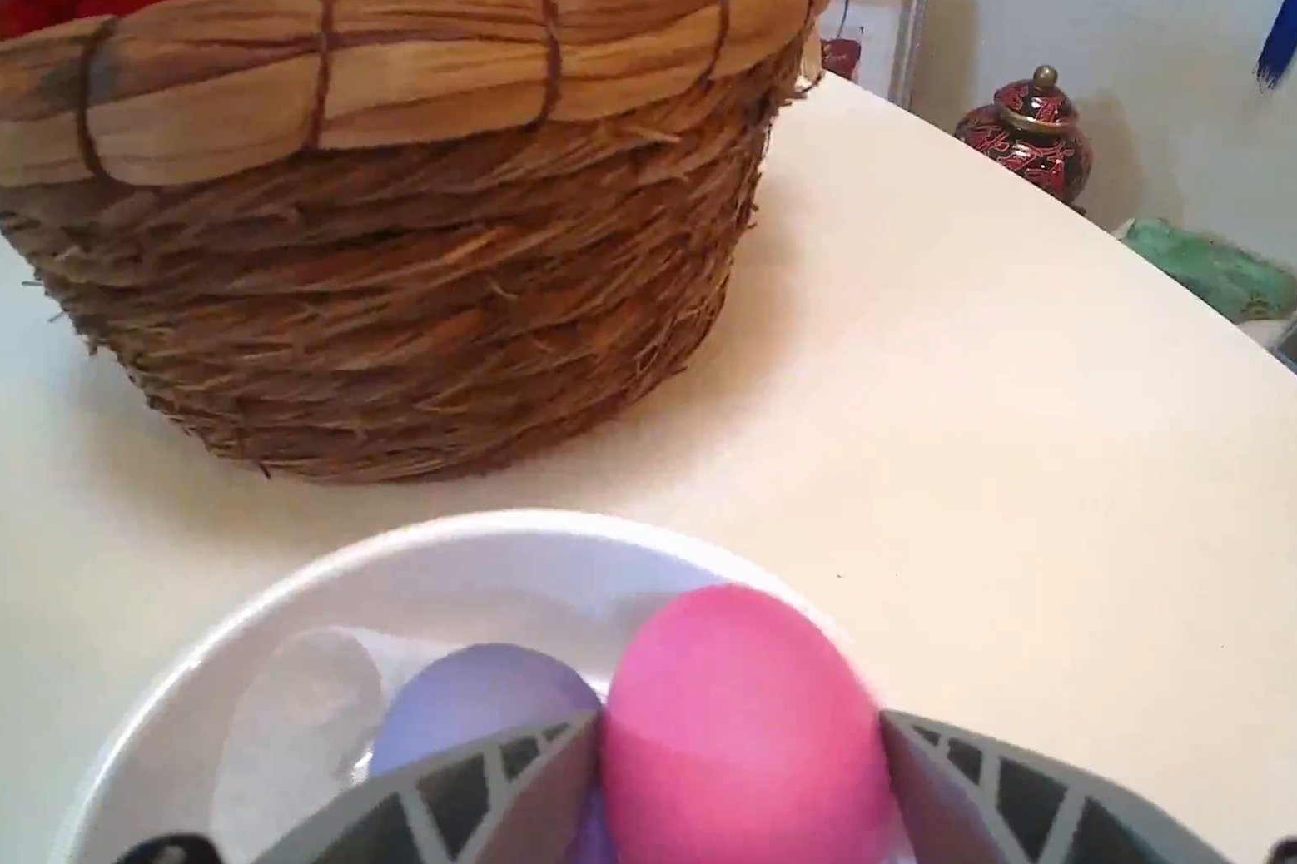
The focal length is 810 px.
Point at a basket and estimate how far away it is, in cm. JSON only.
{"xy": [390, 227], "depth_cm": 14.7}
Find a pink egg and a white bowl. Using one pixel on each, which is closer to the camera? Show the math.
Pink egg: at (744, 777), depth ≈ 10.6 cm
White bowl: at (559, 583), depth ≈ 15.2 cm
Compare the depths: 10.6 < 15.2
Closer: pink egg
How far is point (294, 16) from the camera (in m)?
0.116
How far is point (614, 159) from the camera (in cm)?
16.0
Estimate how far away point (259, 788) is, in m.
0.132
